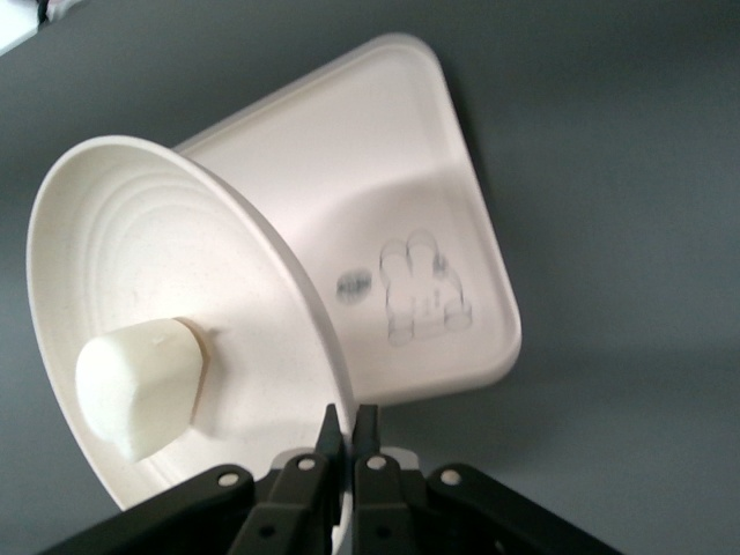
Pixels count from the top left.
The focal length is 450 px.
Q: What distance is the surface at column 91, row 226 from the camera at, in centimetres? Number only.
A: 19.7
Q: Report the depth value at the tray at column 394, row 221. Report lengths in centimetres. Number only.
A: 29.3
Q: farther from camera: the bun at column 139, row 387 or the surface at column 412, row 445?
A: surface at column 412, row 445
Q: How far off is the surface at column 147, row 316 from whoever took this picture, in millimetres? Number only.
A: 211
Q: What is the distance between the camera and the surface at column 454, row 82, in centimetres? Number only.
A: 27.3
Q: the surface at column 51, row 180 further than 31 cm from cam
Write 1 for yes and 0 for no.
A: 0
